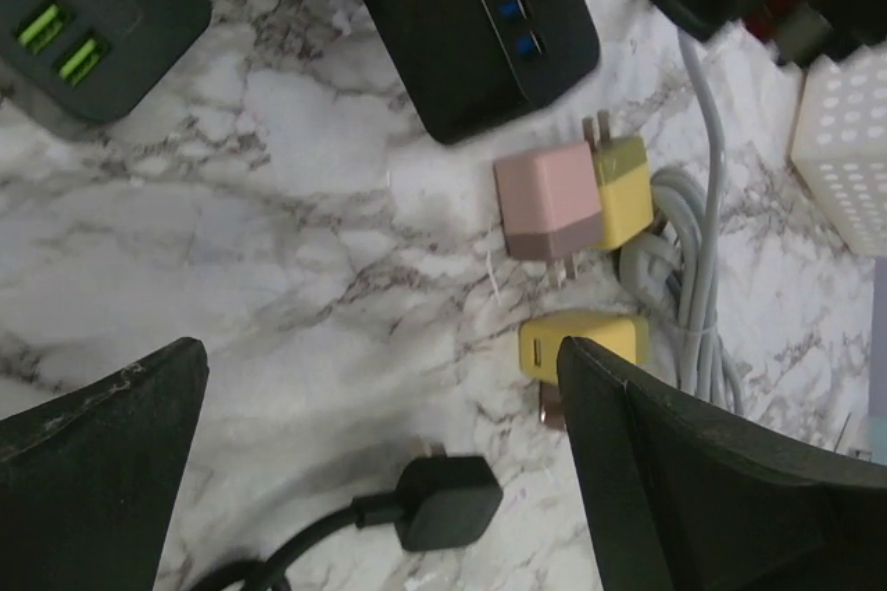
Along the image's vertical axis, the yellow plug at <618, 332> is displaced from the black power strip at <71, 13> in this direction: down.
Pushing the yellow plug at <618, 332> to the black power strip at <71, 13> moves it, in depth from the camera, closer
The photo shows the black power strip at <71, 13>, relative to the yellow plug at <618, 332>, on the left.
